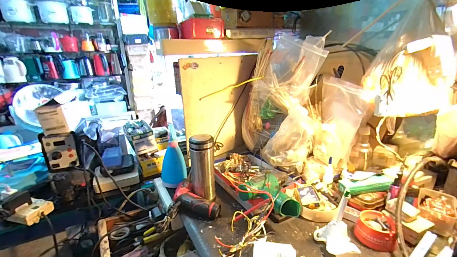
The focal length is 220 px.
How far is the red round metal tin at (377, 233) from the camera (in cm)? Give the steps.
Endpoints: (353, 232), (395, 232)
Actual size ≈ 10.2 cm
Size in pixels = 395 - 353 = 42 px
Depth = focal length × actual size / size in pixels = 220 × 10.2 / 42 = 53.4 cm
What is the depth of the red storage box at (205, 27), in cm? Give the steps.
Endpoints: (180, 28), (224, 29)
Actual size ≈ 16.6 cm
Size in pixels = √((224 - 180)² + (29 - 28)²) = 44 px
Depth = focal length × actual size / size in pixels = 220 × 16.6 / 44 = 83.0 cm
